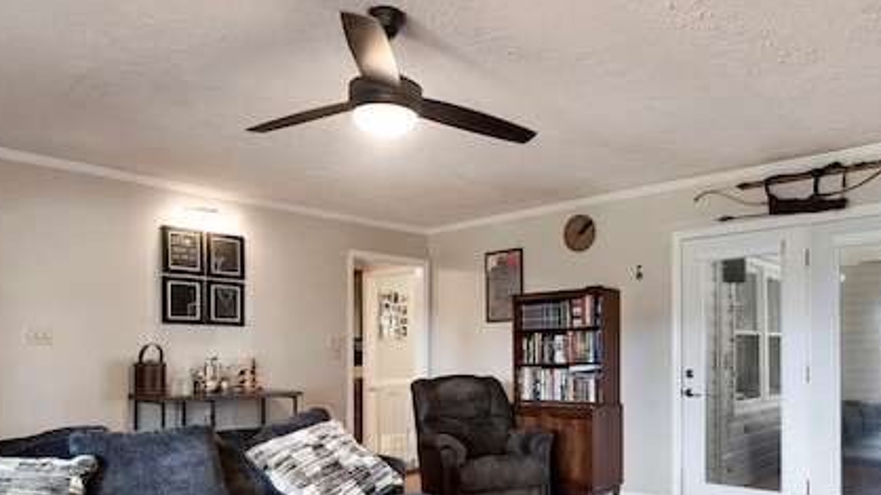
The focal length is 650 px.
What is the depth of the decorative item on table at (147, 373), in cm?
443.8
